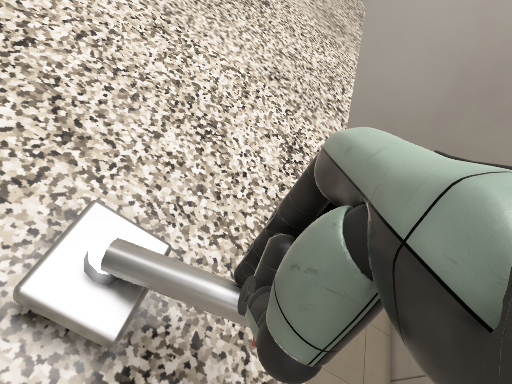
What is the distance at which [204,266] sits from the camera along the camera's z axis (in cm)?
26.6

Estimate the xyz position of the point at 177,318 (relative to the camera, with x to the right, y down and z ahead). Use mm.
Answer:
(-54, 86, 235)

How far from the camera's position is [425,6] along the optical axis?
115.1cm

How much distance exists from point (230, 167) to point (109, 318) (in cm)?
18.5

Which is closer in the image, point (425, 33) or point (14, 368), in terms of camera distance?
point (14, 368)

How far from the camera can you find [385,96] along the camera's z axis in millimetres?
1392

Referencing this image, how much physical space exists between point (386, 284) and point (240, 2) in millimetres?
566

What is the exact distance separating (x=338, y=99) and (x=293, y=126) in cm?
15.3

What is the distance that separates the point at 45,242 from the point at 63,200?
3.2cm

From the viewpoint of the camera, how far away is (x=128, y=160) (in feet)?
0.92

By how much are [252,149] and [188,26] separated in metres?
0.19

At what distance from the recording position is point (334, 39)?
0.68m

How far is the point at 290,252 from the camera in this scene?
9.9 cm

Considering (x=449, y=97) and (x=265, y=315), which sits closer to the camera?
(x=265, y=315)

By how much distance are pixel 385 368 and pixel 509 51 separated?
1316 mm

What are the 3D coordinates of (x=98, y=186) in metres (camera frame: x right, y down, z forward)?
(-0.116, -0.004, 0.254)

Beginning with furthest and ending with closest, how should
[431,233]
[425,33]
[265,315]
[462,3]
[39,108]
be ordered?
[425,33] > [462,3] > [39,108] > [265,315] > [431,233]

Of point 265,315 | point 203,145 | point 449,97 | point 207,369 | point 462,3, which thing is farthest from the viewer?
point 449,97

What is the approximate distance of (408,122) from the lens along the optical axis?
4.722 ft

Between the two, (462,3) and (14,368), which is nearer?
(14,368)

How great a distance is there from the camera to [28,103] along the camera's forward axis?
0.846ft

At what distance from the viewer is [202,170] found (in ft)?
1.04

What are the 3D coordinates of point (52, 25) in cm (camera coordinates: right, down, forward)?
(-18.3, -15.0, 31.0)
